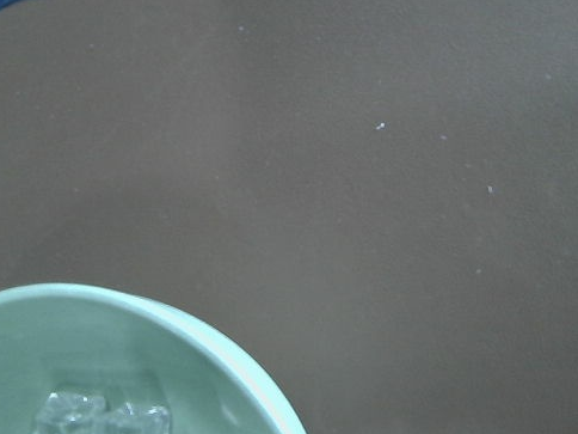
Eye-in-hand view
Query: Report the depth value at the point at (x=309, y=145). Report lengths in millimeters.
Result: 190 millimetres
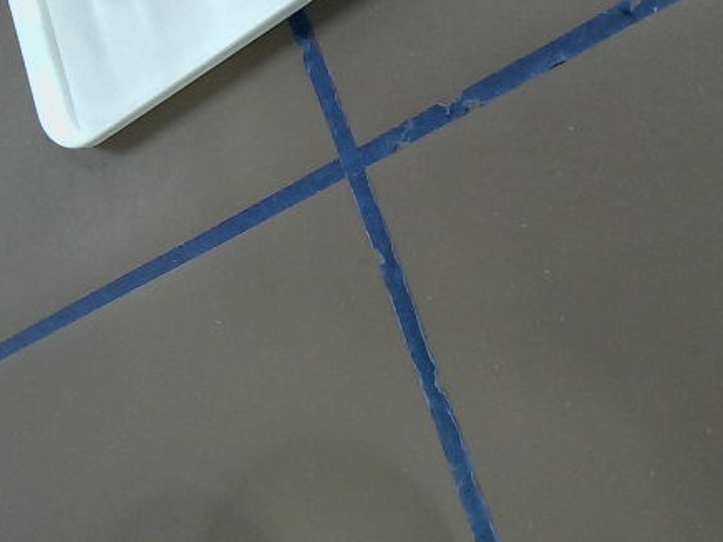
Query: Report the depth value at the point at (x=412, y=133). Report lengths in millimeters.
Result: 328 millimetres
